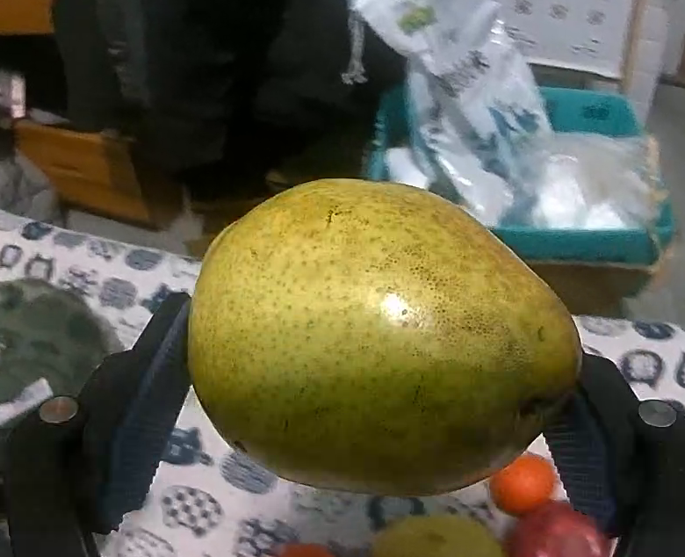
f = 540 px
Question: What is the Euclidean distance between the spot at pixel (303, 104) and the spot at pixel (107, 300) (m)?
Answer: It comes to 0.370 m.

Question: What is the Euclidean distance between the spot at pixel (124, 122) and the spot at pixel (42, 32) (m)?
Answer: It comes to 0.258 m.

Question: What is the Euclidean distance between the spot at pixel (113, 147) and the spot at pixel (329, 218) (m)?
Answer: It comes to 0.920 m.

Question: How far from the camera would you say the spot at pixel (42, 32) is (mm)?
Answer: Approximately 742 mm.

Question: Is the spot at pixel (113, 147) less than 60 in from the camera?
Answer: Yes.

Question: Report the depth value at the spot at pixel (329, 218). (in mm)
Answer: Estimated at 92 mm.

